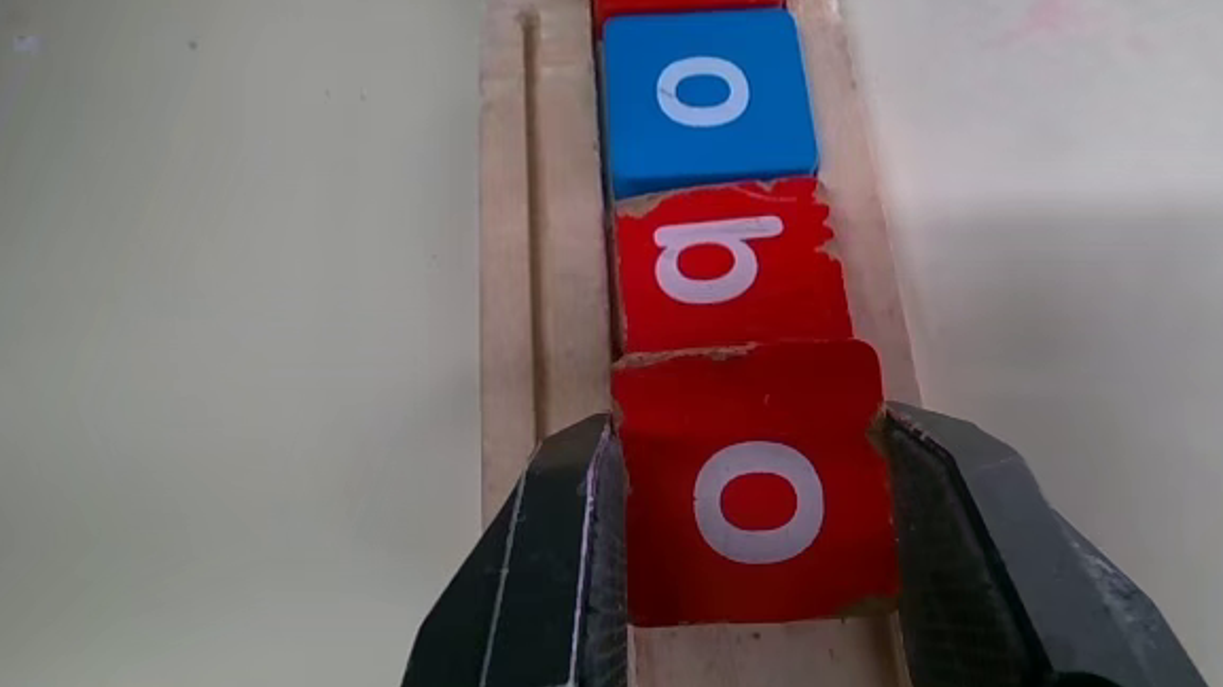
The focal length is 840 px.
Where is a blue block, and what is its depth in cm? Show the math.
Pixel: (704, 90)
Opposite edges: (605, 109), (807, 85)
Apparent size = sqrt((807 - 605)^2 + (109 - 85)^2) = 203 px
Actual size ≈ 3.1 cm
Distance = focal length * actual size / apparent size = 840 * 3.1 / 203 = 12.8 cm
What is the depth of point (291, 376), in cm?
12.3
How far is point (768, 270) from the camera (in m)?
0.116
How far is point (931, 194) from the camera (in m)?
0.132
